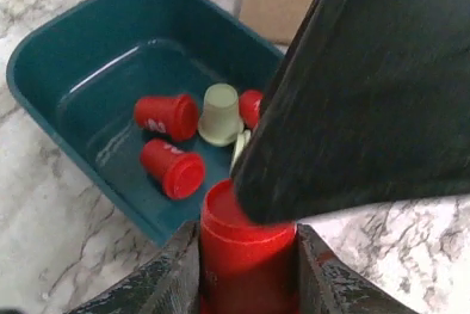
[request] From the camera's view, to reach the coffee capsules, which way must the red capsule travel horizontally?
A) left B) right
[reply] A
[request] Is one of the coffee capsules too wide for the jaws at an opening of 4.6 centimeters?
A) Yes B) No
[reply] B
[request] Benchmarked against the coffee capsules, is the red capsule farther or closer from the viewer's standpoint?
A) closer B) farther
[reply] A
